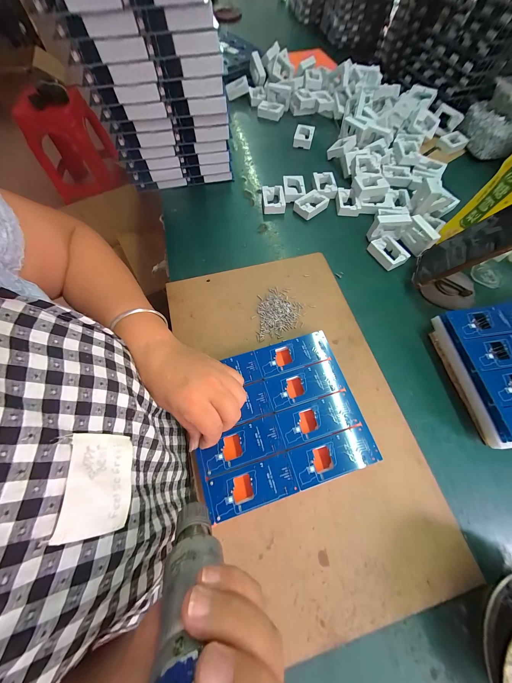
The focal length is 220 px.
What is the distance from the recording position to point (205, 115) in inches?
13.32

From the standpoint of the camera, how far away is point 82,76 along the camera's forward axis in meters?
0.285

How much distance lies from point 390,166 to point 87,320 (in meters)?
0.587

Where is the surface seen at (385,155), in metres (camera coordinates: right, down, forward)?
(0.257, -0.369, 0.437)

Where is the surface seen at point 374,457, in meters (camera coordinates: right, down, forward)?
(0.128, 0.126, 0.239)

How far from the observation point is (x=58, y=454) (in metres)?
0.131

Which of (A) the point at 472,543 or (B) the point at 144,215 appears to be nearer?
(A) the point at 472,543

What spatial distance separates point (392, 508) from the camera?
23.9 cm

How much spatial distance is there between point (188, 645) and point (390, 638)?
0.762 feet

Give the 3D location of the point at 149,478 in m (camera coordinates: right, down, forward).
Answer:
(-0.094, 0.121, 0.194)

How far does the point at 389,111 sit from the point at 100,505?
0.773 metres

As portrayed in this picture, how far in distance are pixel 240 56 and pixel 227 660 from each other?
1.043 meters

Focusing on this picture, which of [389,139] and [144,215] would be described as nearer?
[389,139]

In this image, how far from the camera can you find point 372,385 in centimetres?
28.6

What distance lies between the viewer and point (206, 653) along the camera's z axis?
89mm

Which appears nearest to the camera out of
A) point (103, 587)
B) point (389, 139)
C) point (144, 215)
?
point (103, 587)

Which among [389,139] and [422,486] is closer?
[422,486]

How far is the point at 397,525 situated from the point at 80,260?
17.27 inches

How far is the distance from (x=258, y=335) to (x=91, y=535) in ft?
0.796

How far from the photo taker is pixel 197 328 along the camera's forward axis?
318mm

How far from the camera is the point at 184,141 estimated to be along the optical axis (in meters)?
0.367

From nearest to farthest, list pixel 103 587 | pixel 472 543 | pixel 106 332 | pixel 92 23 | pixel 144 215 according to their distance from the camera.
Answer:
pixel 103 587
pixel 106 332
pixel 472 543
pixel 92 23
pixel 144 215

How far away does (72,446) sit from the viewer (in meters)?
0.138
